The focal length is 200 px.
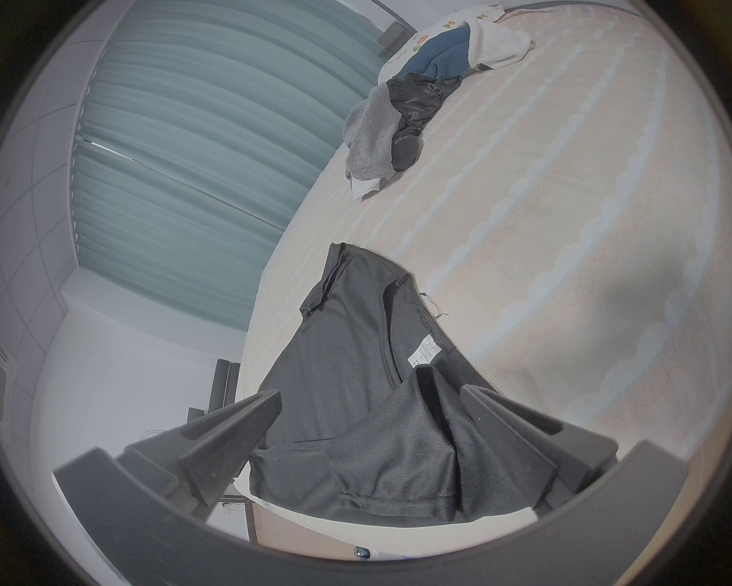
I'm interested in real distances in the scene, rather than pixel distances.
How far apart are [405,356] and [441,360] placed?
0.041m

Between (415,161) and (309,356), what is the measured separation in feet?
1.270

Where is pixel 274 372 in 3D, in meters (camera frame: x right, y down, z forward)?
(-0.236, 0.204, 0.462)

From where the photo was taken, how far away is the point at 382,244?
28.4cm

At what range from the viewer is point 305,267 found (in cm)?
54.6

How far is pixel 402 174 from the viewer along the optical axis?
0.313 metres

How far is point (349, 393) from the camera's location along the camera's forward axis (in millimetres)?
226

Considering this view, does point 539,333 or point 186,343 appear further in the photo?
point 186,343

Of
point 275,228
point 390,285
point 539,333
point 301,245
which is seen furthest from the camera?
point 275,228

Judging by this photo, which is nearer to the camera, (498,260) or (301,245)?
(498,260)

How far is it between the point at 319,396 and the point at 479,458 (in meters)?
0.230

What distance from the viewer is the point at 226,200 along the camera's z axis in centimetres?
125.2

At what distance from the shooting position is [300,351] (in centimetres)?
37.3

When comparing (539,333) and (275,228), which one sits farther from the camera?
(275,228)

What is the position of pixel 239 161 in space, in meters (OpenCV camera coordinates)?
(-0.896, -0.938, 1.090)

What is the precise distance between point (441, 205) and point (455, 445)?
238 mm

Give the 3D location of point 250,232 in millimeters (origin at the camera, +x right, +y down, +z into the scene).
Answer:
(-986, -523, 1505)

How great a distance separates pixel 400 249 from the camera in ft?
0.812

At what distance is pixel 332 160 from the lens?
1031 mm

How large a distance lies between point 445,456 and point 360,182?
16.34 inches

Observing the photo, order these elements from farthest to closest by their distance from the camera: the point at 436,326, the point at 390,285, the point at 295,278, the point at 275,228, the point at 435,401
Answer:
the point at 275,228 > the point at 295,278 > the point at 390,285 > the point at 436,326 > the point at 435,401

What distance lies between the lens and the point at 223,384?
1.766 meters

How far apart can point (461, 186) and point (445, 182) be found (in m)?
0.030
